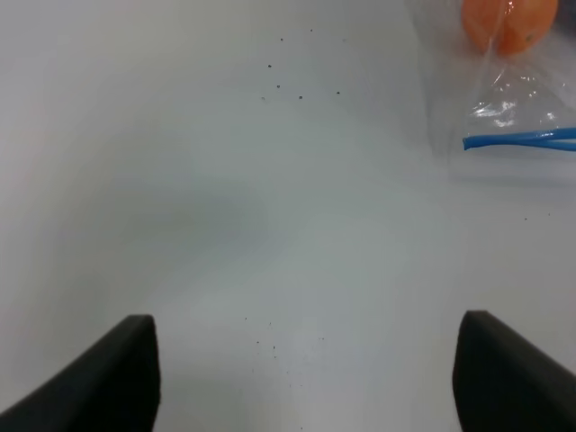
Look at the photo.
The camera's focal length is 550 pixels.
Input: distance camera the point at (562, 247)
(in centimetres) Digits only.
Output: 40.6
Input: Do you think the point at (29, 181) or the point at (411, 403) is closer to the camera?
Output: point at (411, 403)
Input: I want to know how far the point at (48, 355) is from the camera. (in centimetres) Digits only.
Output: 36.7
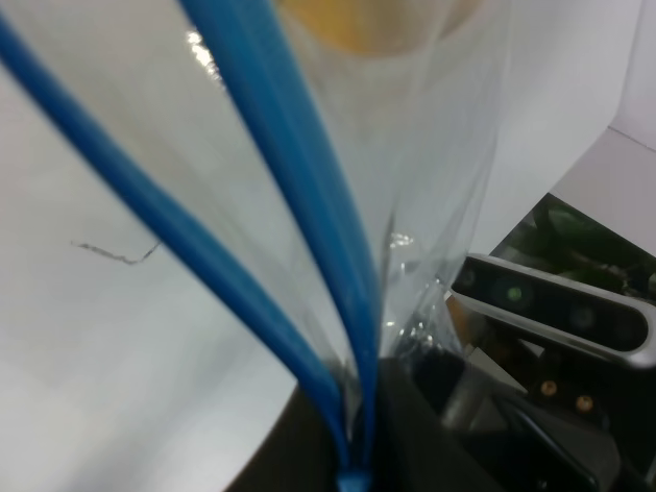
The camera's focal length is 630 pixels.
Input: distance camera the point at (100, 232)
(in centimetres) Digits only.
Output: 24.5
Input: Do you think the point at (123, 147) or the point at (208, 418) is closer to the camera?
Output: point at (123, 147)
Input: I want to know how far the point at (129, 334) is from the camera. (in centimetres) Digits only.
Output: 29.9
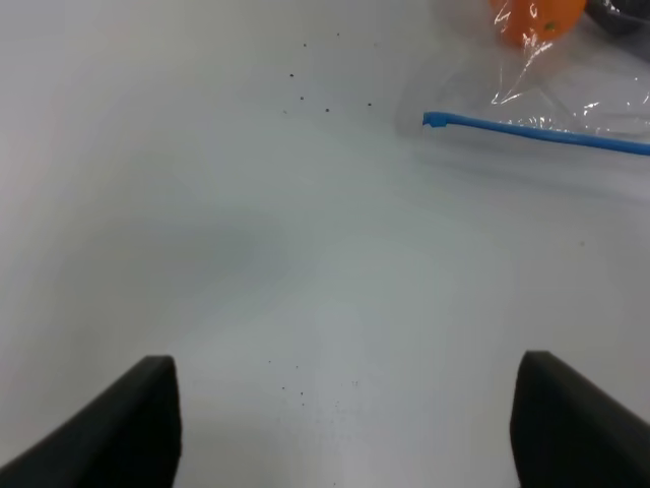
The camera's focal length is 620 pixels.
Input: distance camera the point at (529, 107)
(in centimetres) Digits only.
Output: 48.9
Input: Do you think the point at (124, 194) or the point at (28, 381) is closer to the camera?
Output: point at (28, 381)
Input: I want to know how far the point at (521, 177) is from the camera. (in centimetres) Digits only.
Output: 45.2
